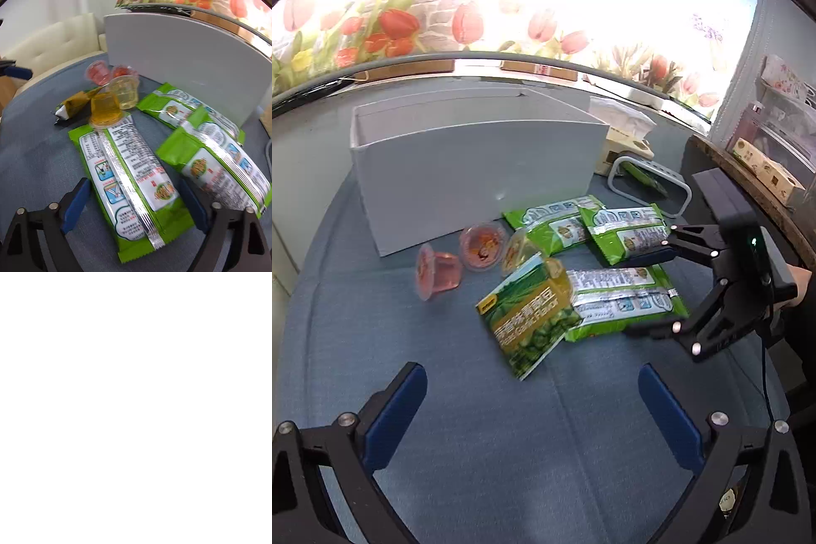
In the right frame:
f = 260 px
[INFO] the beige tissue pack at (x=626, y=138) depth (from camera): 397 millimetres.
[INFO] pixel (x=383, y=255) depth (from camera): 223 millimetres.
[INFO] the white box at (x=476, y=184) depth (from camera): 238 millimetres.
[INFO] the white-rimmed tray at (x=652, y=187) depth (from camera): 414 millimetres.
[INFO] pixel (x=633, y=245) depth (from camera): 284 millimetres.
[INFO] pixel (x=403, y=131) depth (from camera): 304 millimetres.
